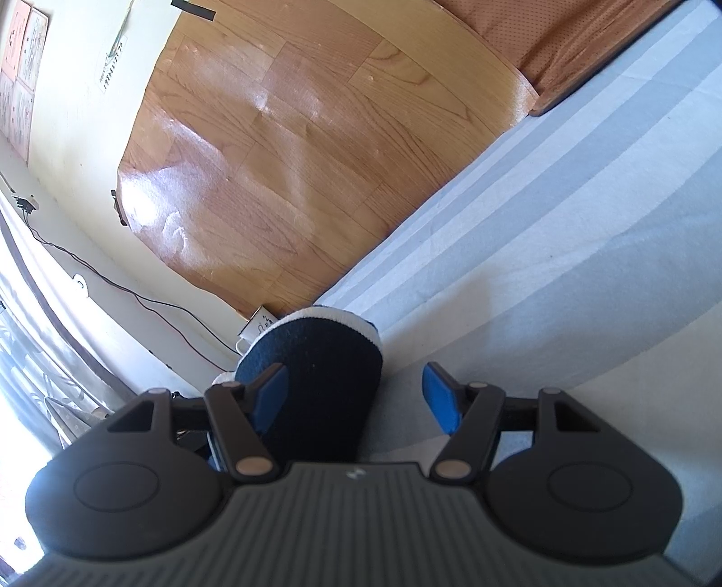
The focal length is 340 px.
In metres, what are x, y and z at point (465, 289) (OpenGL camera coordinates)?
(0.073, 0.001, -0.212)

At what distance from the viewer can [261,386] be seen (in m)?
0.105

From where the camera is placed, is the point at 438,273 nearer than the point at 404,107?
Yes

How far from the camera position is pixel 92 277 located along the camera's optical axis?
745 millimetres

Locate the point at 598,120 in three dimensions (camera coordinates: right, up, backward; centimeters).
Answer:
(18.4, 12.9, -17.9)

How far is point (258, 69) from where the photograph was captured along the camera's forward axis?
0.432m

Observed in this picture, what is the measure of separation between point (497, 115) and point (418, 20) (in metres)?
0.171

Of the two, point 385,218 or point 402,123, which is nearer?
point 402,123

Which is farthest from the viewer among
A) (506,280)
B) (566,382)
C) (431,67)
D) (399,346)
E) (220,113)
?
(220,113)

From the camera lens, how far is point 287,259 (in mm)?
635

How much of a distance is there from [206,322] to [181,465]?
0.876 m

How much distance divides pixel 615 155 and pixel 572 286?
0.325ft

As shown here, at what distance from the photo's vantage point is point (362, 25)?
35.7 cm

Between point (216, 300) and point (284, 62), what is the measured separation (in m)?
0.572

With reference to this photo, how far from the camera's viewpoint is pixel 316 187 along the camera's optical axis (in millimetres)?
535

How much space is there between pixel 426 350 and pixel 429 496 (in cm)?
15.6

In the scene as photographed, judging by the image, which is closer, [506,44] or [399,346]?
[399,346]

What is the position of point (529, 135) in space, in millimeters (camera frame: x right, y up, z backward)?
(183, 163, -289)

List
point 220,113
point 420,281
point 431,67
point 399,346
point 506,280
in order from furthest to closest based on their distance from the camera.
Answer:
1. point 220,113
2. point 431,67
3. point 420,281
4. point 399,346
5. point 506,280

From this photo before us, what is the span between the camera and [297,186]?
54.2cm

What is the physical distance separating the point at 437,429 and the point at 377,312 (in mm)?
188

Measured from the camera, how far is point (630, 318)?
8.9 centimetres

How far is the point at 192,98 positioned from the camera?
483mm
